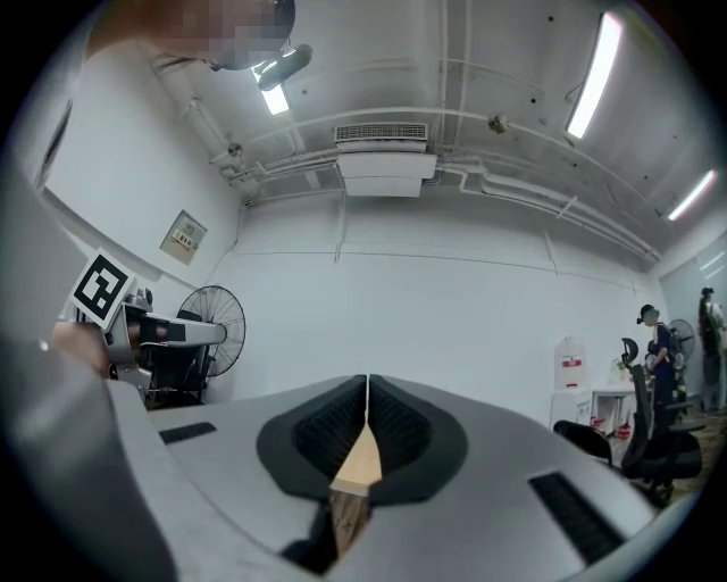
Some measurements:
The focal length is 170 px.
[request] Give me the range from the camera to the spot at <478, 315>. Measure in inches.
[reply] about 55.3in
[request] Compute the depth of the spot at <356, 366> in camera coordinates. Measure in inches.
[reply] about 55.2in
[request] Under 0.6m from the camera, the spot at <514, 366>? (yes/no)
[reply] no
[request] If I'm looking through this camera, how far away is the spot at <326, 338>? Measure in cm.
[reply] about 153.2cm
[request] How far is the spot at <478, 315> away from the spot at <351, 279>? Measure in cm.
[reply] about 127.3cm
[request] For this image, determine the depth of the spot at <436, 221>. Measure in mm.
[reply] about 1869mm
